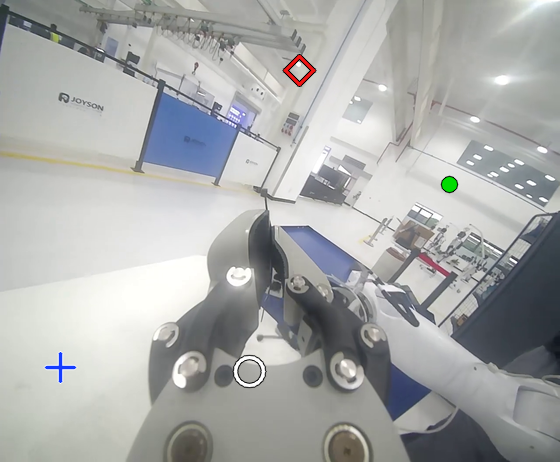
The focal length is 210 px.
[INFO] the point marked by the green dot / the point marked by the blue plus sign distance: 774 cm.
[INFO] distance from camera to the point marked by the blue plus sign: 28 cm.
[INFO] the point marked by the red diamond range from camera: 420 cm.
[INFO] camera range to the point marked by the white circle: 6 cm.
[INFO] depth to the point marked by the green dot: 569 cm.
